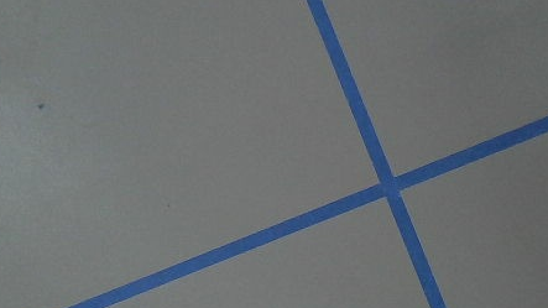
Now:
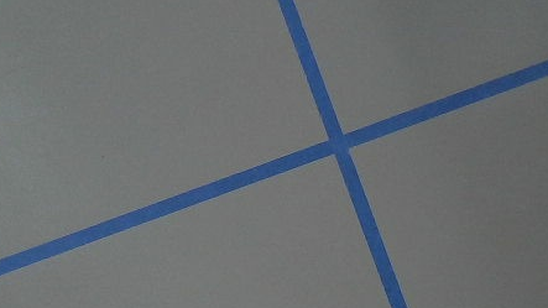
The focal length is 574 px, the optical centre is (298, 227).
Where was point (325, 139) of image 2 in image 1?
[376, 182]
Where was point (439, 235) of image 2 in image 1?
[491, 273]
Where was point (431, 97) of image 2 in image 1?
[479, 137]
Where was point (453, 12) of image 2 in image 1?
[499, 54]
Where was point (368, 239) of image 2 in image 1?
[420, 278]
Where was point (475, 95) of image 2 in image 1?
[524, 134]
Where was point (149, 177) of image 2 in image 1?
[210, 224]
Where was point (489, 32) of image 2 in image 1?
[536, 71]
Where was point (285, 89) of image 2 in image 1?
[336, 136]
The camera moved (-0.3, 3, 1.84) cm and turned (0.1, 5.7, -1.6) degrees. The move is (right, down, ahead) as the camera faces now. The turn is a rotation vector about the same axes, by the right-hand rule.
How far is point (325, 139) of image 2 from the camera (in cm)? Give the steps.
Same point in image 1: (376, 182)
Lens distortion: small
Corrected for the turn = (376, 182) rotated by (-0.1, -5.7, 1.6) degrees = (320, 185)
Parallax in y = 185 - 139 = 46 px
Pixels from centre = 185 - 227 = -42 px
Depth = (focal length * move down - pixels from centre * move ahead) / parallax = (574 * 3 - (-42) * 1.84) / 46 = (1722 - (-77.28)) / 46 = 1799.28 / 46 = 39.1 cm
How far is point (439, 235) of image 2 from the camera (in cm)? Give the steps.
Same point in image 1: (491, 273)
Lens distortion: small
Corrected for the turn = (491, 273) rotated by (-0.1, -5.7, 1.6) degrees = (428, 277)
Parallax in y = 277 - 235 = 42 px
Pixels from centre = 277 - 227 = 50 px
Depth = (focal length * move down - pixels from centre * move ahead) / parallax = (574 * 3 - 50 * 1.84) / 42 = (1722 - 92) / 42 = 1630 / 42 = 38.8 cm
